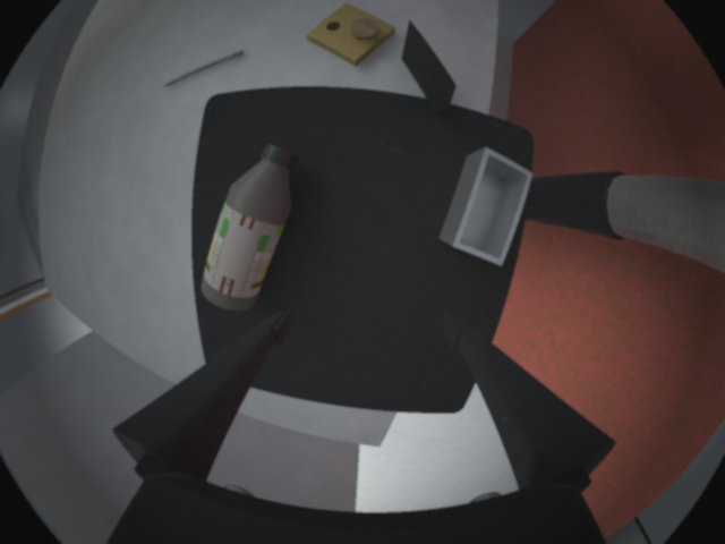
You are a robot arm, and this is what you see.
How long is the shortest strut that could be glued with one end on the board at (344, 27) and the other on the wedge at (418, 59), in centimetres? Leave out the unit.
2.7
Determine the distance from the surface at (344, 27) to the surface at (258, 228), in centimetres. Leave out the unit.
22.1
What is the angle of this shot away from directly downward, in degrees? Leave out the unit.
16
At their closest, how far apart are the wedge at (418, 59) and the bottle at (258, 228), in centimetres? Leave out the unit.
13.2
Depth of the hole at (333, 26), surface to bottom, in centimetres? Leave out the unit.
1.0
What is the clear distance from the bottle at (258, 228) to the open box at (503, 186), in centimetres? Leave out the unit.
13.8
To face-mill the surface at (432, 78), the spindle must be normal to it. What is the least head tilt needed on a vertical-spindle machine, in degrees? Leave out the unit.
90
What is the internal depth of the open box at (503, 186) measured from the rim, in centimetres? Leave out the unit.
3.9
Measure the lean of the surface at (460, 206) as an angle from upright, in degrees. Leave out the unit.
1
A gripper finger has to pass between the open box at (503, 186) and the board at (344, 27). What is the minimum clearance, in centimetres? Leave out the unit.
14.1
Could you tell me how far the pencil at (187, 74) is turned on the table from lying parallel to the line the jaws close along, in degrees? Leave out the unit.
4
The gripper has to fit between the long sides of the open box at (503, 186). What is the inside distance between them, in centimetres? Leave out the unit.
4.1
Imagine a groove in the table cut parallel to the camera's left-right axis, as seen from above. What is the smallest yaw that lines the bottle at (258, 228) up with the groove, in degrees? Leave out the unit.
63
